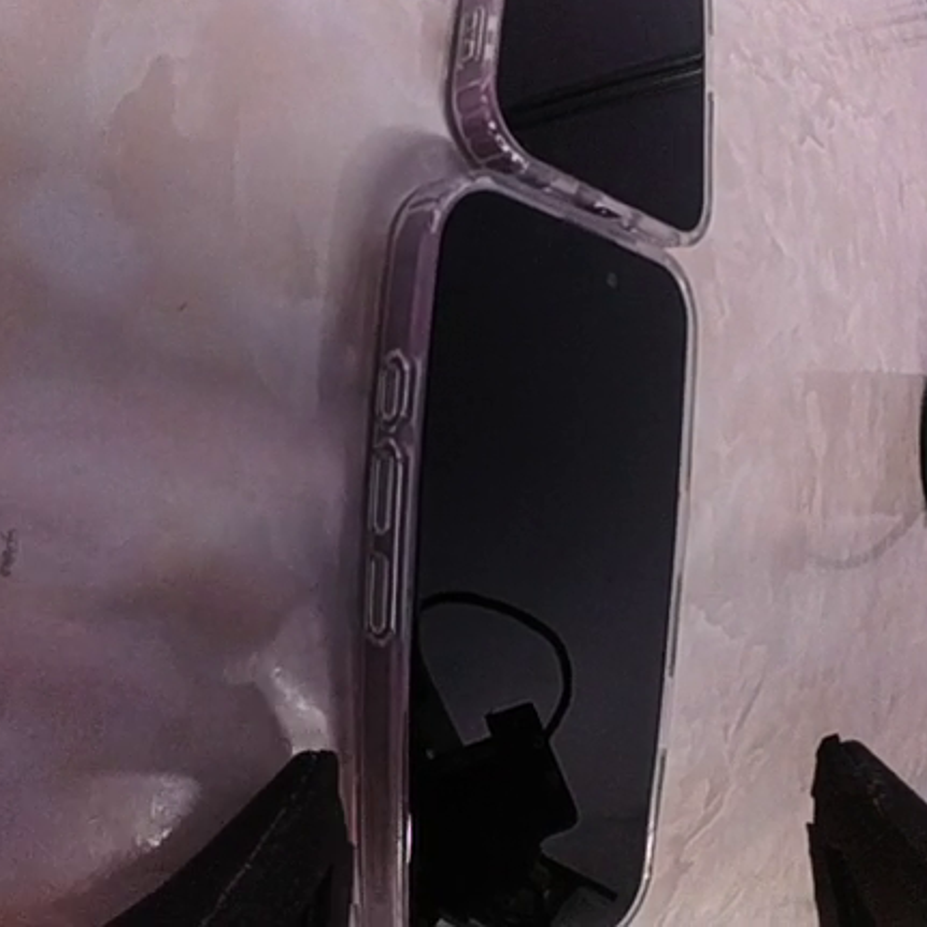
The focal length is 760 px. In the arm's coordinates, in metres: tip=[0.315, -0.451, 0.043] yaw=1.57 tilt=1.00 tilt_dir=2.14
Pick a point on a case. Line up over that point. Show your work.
Case: pixel (407, 297)
Where the gripper would land: (453, 745)
Offset right in the image ~ -0.004 m
Offset up in the image ~ 0.068 m
Image right, in the arm's axes = (cos(yaw), sin(yaw)) = (cos(1.57), sin(1.57)) = (0.001, 1.000)
Image up, in the arm's axes = (-sin(yaw), cos(yaw)) = (-1.000, 0.001)
Move = offset right * image right + offset up * image up = -0.004 * (0.001, 1.000) + 0.068 * (-1.000, 0.001) = (-0.068, -0.004) m
New position = tip + move = (0.315, -0.451) + (-0.068, -0.004) = (0.247, -0.455) m
Length of the move = sqrt((-0.068)**2 + (-0.004)**2) = 0.068 m
Already lined up (within 0.02 m)? 0.068 >= 0.02, so no
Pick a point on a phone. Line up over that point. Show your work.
Phone: pixel (528, 474)
Where the gripper would land: (453, 745)
Offset right in the image ~ 0.018 m
Offset up in the image ~ 0.041 m
Image right, in the arm's axes = (cos(yaw), sin(yaw)) = (cos(1.57), sin(1.57)) = (0.001, 1.000)
Image up, in the arm's axes = (-sin(yaw), cos(yaw)) = (-1.000, 0.001)
Move = offset right * image right + offset up * image up = 0.018 * (0.001, 1.000) + 0.041 * (-1.000, 0.001) = (-0.041, 0.018) m
New position = tip + move = (0.315, -0.451) + (-0.041, 0.018) = (0.274, -0.433) m
Length of the move = sqrt((-0.041)**2 + 0.018**2) = 0.045 m
Already lined up (within 0.02 m)? 0.045 >= 0.02, so no
